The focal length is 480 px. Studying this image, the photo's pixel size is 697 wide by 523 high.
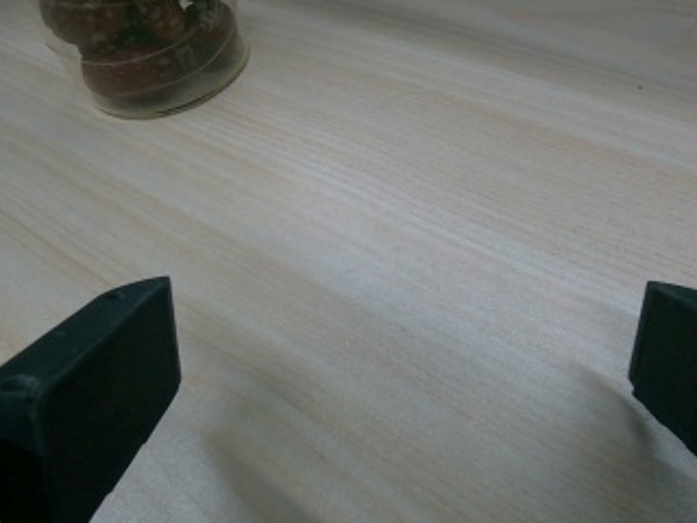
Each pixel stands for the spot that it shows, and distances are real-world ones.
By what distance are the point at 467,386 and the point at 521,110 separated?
0.307 ft

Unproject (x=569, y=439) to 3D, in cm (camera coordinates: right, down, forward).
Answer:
(4.5, 3.6, 9.5)

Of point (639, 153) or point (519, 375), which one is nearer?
point (519, 375)

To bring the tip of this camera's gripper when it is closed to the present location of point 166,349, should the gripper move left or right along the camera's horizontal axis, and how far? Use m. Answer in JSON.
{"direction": "left", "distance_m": 0.041}

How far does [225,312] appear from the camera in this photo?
12.1cm

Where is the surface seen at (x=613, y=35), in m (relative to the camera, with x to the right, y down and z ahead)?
(0.094, -0.080, 0.165)

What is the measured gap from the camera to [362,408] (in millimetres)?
103

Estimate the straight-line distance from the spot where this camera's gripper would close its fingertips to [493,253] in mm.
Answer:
29

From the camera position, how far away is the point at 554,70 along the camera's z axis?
0.158 m

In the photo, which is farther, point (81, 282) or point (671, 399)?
point (81, 282)

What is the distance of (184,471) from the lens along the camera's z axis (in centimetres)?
10.1

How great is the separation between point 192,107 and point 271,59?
0.036 m

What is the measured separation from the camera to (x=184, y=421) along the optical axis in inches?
4.20

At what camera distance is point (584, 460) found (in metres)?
0.092

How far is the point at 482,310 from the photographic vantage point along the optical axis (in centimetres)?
11.3

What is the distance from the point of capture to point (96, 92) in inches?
6.45

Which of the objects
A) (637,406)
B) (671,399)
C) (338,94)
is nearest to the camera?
(671,399)

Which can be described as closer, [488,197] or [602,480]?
[602,480]

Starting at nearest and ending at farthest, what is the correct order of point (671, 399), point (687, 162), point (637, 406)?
point (671, 399), point (637, 406), point (687, 162)

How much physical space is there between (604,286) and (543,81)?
7.9 centimetres

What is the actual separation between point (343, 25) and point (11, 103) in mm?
132

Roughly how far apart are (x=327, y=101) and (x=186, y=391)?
10.4 centimetres

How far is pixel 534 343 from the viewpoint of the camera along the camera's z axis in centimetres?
10.7

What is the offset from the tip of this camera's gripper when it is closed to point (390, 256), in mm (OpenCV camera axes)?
(-1, -8, 12)

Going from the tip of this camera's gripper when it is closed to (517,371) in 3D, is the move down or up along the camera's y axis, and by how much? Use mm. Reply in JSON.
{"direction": "down", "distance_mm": 18}

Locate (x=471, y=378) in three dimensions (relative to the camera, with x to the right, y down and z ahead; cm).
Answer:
(2.7, 2.6, 10.4)

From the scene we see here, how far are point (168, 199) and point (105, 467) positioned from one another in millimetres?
97
